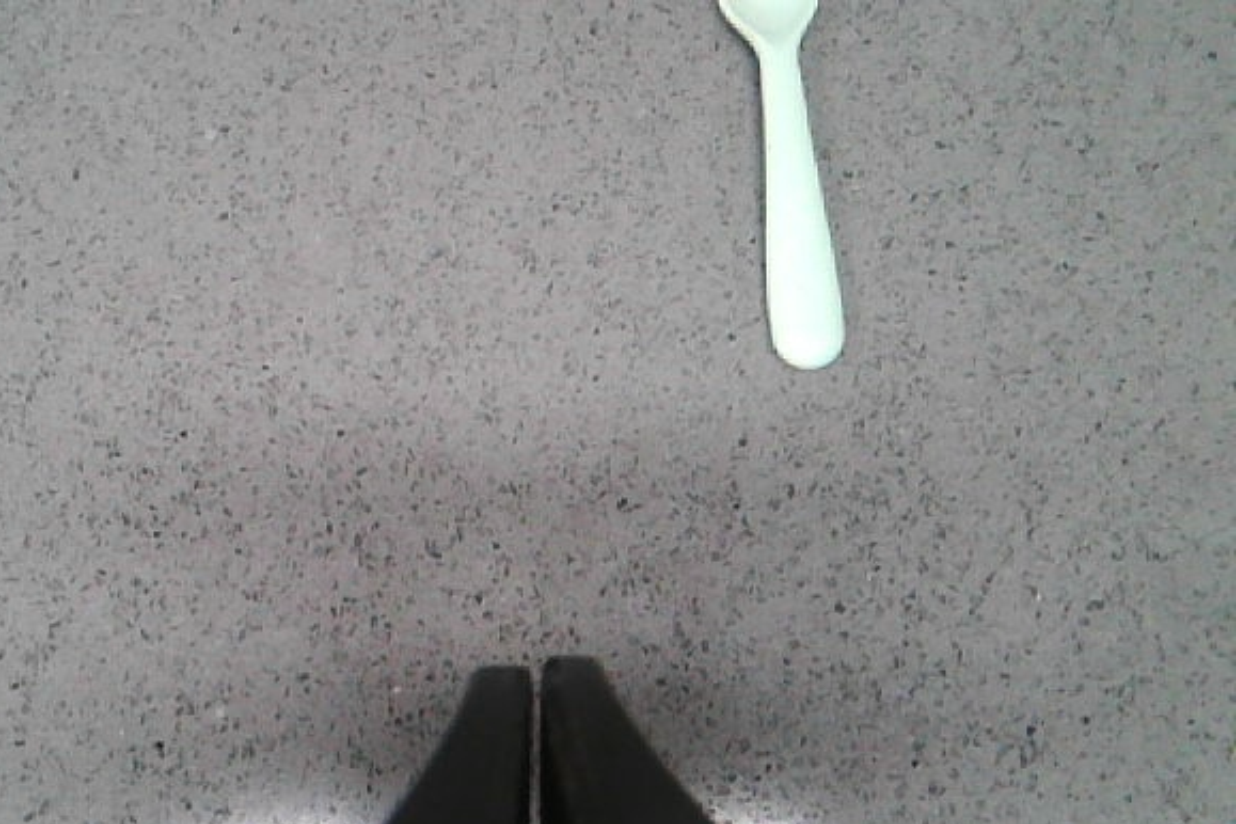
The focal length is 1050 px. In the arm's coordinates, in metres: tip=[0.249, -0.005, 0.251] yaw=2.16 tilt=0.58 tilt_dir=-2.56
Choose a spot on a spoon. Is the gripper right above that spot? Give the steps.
Spoon: pixel (801, 272)
Where the gripper would land: (514, 698)
Error right in the picture ≈ 0.086 m
Error up in the picture ≈ 0.127 m
Picture right, in the arm's axes = (cos(yaw), sin(yaw)) = (cos(2.16), sin(2.16)) = (-0.556, 0.831)
Picture up, in the arm's axes = (-sin(yaw), cos(yaw)) = (-0.831, -0.556)
Move = error right * picture right + error up * picture up = 0.086 * (-0.556, 0.831) + 0.127 * (-0.831, -0.556) = (-0.153, 0.001) m
Goal = tip + move = (0.249, -0.005) + (-0.153, 0.001) = (0.096, -0.004) m
Length of the move = sqrt((-0.153)^2 + 0.001^2) = 0.153 m
Lined up (within 0.02 m)? 0.153 >= 0.02, so no
